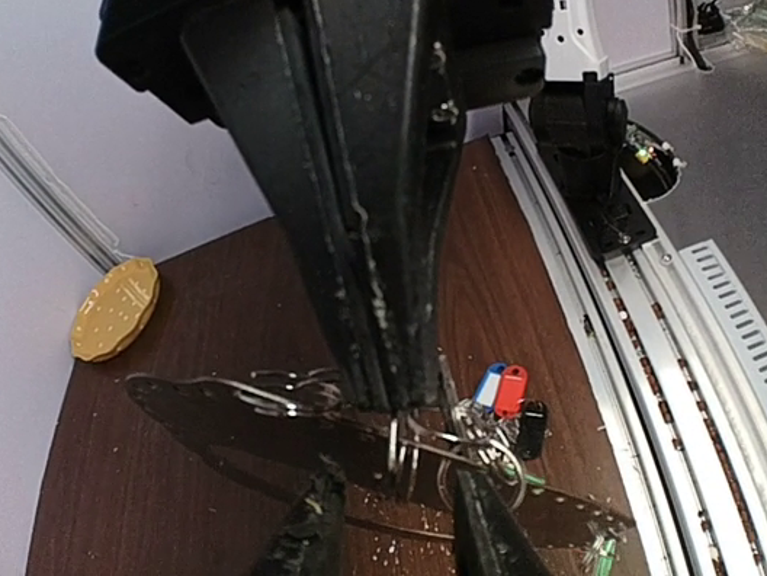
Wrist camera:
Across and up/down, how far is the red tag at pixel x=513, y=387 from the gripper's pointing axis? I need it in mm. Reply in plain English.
The sideways and vertical offset from the gripper's axis to the red tag at pixel x=513, y=387 is 95 millimeters to the right and 185 millimeters down.
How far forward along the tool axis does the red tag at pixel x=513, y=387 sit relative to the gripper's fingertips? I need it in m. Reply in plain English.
Counting only the direction the gripper points, the red tag at pixel x=513, y=387 is ahead of the jaw tips by 0.237 meters.
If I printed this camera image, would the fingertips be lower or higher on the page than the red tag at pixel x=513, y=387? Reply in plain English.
The fingertips are lower in the camera image.
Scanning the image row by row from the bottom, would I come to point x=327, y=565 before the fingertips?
Yes.
